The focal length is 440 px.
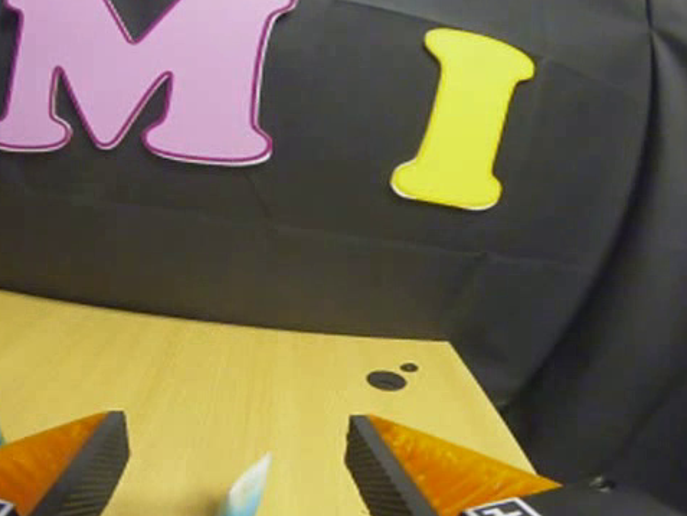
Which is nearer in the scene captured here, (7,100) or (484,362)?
(7,100)

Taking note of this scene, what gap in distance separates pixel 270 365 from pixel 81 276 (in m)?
0.325

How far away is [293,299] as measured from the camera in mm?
659

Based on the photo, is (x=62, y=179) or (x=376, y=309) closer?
(x=62, y=179)

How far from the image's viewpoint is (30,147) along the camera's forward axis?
0.458 metres

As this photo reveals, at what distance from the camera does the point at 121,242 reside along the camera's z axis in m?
0.559

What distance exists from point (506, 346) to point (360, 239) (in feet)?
1.334

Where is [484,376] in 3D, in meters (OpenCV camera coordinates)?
(0.302, 0.263, 0.822)

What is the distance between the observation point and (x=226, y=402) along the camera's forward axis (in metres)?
0.474

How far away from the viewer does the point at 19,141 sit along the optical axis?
44.7 centimetres

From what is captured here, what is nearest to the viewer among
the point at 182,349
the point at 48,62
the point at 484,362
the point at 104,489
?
the point at 104,489

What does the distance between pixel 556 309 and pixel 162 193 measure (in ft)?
2.422

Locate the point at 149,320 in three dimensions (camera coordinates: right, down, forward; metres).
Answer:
(-0.296, 0.110, 0.620)

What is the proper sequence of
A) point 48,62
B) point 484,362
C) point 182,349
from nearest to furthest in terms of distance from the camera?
point 48,62 < point 182,349 < point 484,362

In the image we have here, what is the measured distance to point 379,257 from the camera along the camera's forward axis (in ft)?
2.130

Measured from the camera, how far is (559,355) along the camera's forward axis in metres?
0.807

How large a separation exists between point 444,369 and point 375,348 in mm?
124

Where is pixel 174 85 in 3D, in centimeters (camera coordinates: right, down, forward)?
(-19.4, -24.6, 47.0)

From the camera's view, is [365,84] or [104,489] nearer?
[104,489]

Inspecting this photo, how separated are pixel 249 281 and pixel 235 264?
3.8 cm

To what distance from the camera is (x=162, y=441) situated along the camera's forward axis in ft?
1.248

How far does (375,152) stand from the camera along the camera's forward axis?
56.8 centimetres

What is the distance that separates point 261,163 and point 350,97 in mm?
155
